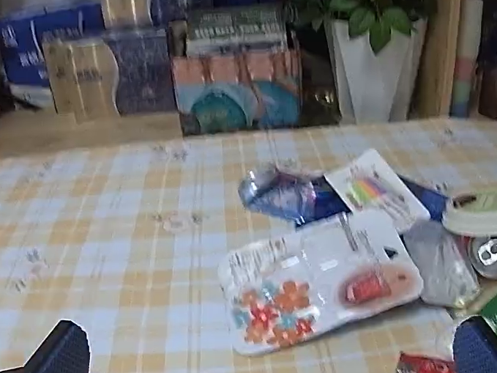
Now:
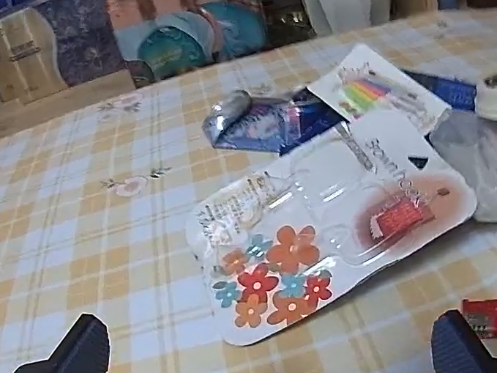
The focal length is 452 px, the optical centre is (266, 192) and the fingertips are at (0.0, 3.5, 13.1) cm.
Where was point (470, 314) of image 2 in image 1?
[402, 361]
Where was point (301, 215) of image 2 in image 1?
[303, 274]
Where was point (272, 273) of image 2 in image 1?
[275, 311]
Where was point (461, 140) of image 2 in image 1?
[427, 240]
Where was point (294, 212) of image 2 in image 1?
[298, 271]
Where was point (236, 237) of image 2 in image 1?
[253, 281]
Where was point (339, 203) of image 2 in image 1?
[330, 271]
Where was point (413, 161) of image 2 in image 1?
[387, 252]
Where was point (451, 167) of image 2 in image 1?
[412, 260]
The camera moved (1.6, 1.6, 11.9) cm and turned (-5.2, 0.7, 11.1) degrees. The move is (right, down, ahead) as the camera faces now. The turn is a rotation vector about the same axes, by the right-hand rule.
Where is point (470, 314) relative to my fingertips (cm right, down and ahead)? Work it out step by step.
Same point in image 1: (402, 361)
Lens distortion: large, but it mostly cancels out here
Corrected for the turn = (402, 361) rotated by (5.2, -0.7, -11.1) degrees = (418, 288)
Disparity in x = 418 - 470 = -52 px
Pixels from centre = 418 - 266 = 152 px
Depth = (focal length × move right - pixels from centre × move ahead) / disparity = (452 × 1.6 - 152 × 11.9) / (-52) = (723.2 - 1808.8) / (-52) = -1085.6 / (-52) = 20.9 cm
Right of the camera ≈ 10.4 cm
Down from the camera ≈ 6.3 cm
Offset = (right, down, depth) - fingertips = (10.4, 6.3, 20.9) - (0.0, 3.5, 13.1) = (10.4, 2.8, 7.8) cm
Would the fingertips close on that exact spot? no
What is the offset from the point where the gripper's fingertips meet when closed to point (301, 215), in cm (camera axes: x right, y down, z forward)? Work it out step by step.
Same point in image 1: (303, 274)
Lens distortion: small
Corrected for the turn = (303, 274) rotated by (5.2, -0.7, -11.1) degrees = (308, 224)
Disparity in y = 224 - 215 = 9 px, too small to triangulate
Depth by eye ≈ 27.1 cm
Right of the camera = (x - centre x) × depth / focal length = (301 - 266) × 27.1 / 452 = 2.1 cm
Down from the camera = (y - centre y) × depth / focal length = (215 - 192) × 27.1 / 452 = 1.4 cm
Offset = (right, down, depth) - fingertips = (2.1, 1.4, 27.1) - (0.0, 3.5, 13.1) = (2.1, -2.1, 14.0) cm
Would the fingertips close on that exact spot? no
